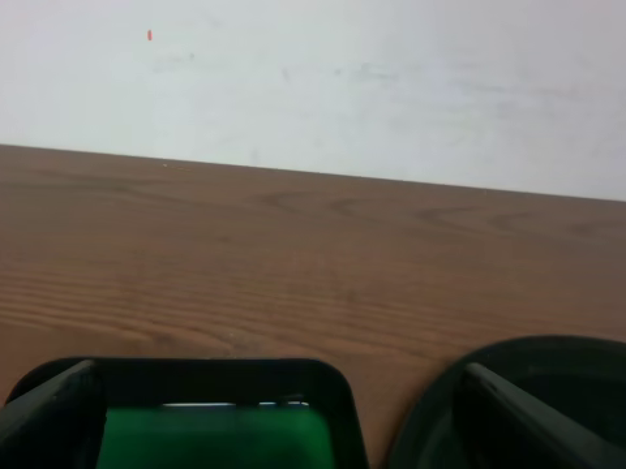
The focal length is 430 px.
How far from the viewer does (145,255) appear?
15.74 inches

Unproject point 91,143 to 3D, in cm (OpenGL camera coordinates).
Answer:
(-31.3, 12.8, -57.5)

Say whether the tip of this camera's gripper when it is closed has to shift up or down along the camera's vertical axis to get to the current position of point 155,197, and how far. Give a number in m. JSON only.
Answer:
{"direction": "up", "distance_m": 0.079}

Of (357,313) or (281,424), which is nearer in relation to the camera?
(281,424)

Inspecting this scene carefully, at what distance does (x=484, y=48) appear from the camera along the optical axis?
0.535m

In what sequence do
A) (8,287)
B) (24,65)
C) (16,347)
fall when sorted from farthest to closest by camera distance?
(24,65) → (8,287) → (16,347)

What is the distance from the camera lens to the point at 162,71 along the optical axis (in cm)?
52.8

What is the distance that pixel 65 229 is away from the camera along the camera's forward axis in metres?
0.419

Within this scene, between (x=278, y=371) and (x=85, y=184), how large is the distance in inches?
15.07

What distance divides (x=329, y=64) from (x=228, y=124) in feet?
0.501

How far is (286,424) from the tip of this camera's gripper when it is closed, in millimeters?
190

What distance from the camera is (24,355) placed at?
283mm

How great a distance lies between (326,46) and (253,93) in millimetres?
108

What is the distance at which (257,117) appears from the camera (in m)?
0.566

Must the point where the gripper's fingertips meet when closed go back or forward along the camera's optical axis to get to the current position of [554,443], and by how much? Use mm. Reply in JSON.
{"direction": "back", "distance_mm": 29}

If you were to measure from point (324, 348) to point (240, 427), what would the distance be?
0.311ft

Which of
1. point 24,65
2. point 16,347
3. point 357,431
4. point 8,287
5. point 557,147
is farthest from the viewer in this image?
point 557,147

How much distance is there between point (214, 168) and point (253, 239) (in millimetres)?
181

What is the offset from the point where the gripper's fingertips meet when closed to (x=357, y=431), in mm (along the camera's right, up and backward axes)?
(32, -72, -133)

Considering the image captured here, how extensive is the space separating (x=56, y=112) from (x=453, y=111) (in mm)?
534

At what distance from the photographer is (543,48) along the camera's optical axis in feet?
1.765

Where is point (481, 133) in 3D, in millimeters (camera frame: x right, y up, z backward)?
(227, 137, -589)

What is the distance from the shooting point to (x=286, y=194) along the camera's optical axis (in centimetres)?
54.1

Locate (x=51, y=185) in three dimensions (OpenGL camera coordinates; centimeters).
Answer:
(-32.1, 6.0, -49.4)

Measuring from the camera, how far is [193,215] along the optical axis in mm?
472

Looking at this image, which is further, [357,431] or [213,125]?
[213,125]

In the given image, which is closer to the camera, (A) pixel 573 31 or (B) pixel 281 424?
(B) pixel 281 424
